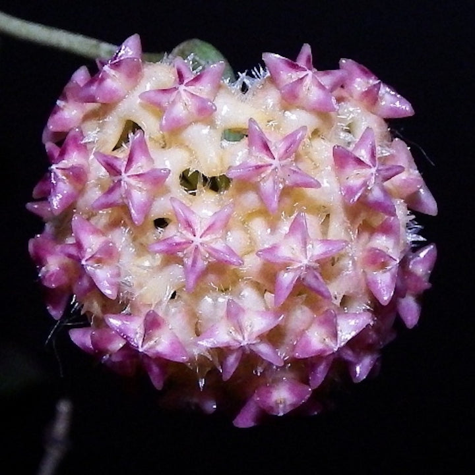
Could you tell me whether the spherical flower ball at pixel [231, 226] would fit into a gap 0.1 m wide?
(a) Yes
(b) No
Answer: (a) Yes
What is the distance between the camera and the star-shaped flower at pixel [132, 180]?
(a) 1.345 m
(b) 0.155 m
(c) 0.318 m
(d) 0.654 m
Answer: (b) 0.155 m
